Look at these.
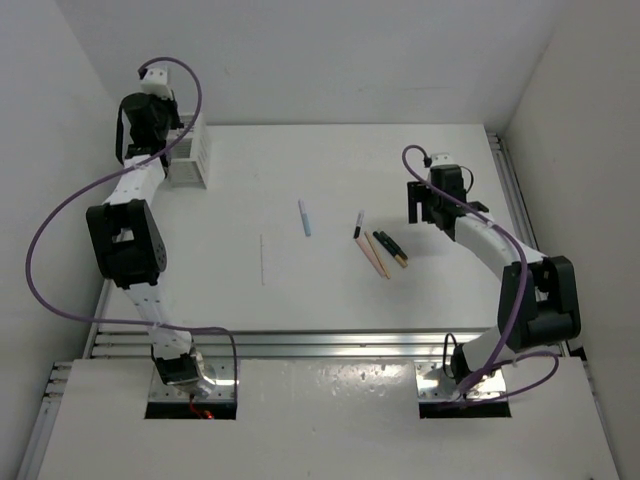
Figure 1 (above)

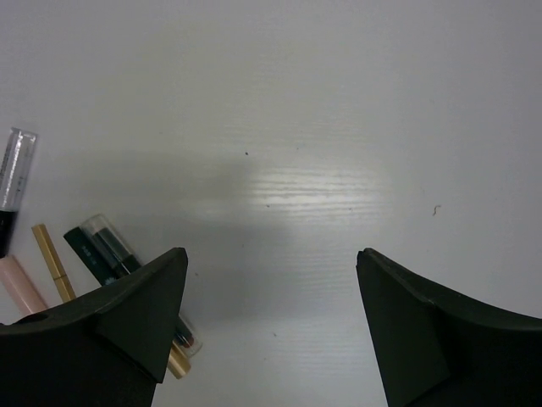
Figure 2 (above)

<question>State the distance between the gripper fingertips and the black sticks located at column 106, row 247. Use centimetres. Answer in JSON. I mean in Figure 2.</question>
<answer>{"result_cm": 14.0}</answer>
